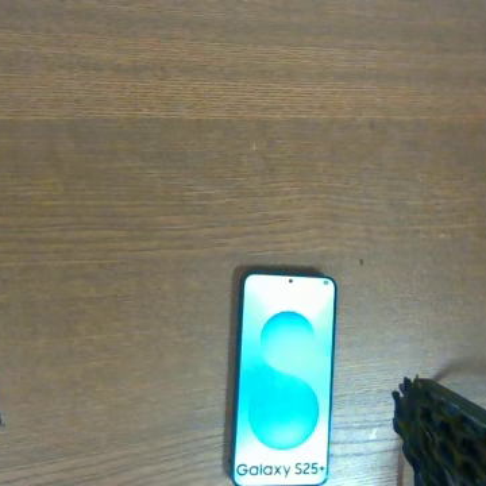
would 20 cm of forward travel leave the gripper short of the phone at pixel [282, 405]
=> No.
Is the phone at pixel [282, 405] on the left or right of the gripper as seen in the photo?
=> Right.
